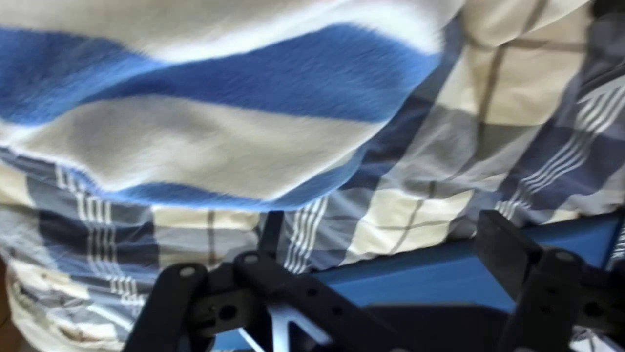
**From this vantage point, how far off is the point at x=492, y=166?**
Maybe 41.6 centimetres.

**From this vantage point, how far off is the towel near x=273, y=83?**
Maybe 24.3 centimetres.

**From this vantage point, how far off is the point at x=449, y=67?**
Maybe 32.0 centimetres.

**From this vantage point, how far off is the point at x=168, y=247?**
Maybe 54.6 centimetres.

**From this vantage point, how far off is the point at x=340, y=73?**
Maybe 24.0 centimetres.

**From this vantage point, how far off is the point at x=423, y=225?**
Maybe 53.7 centimetres.

